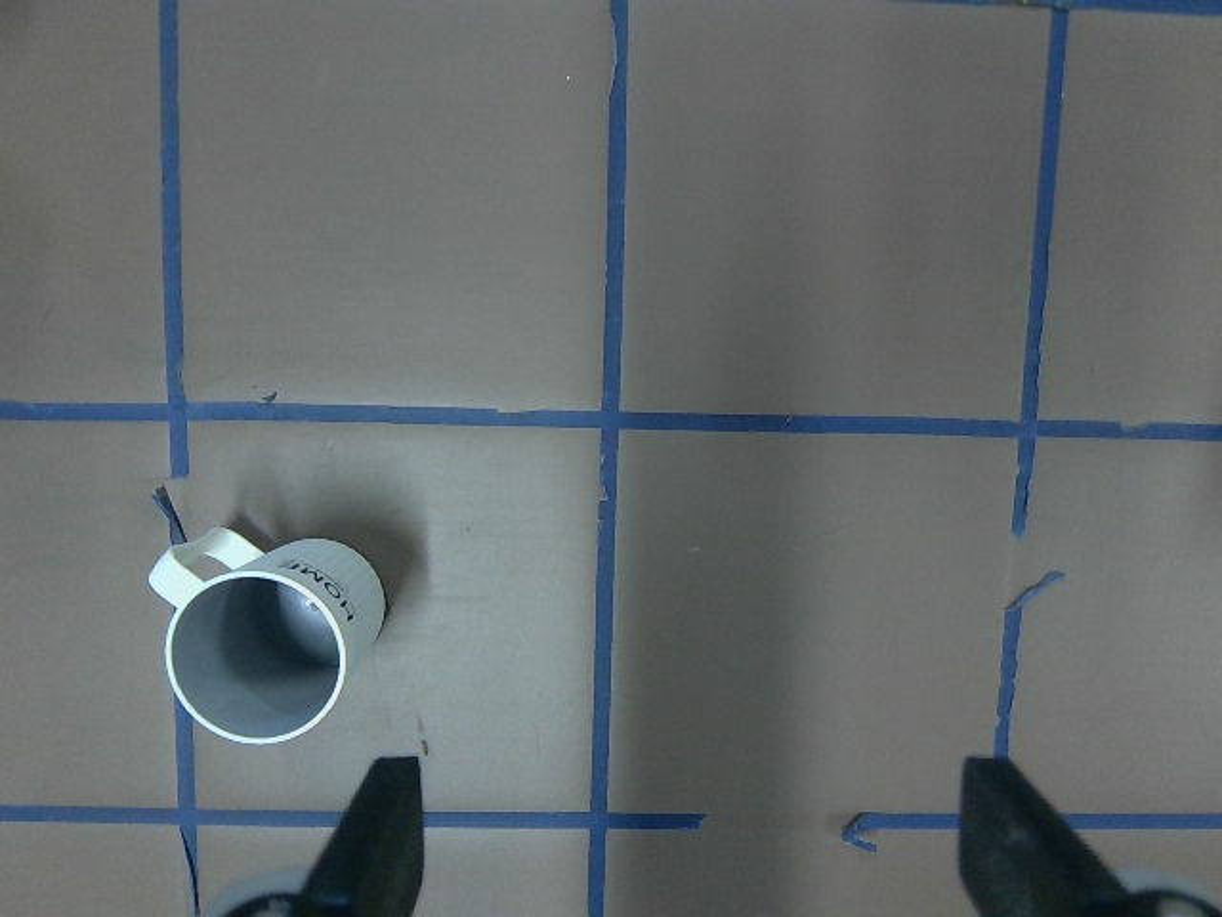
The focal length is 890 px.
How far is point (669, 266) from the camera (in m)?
0.495
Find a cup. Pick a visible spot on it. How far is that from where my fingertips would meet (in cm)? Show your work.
Where the fingertips would meet: pixel (684, 779), depth ~ 16.0 cm
Cup: pixel (270, 635), depth ~ 51.0 cm
Ahead = object depth - fingertip depth = 51.0 - 16.0 = 35.0 cm
Right of the fingertips ~ -21.2 cm
Down from the fingertips ~ 4.2 cm
Straight-line distance = sqrt(ahead**2 + right**2 + down**2) = sqrt(35.0**2 + (-21.2)**2 + 4.2**2) = 41.1 cm
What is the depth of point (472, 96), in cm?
48.2
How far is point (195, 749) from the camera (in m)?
0.517
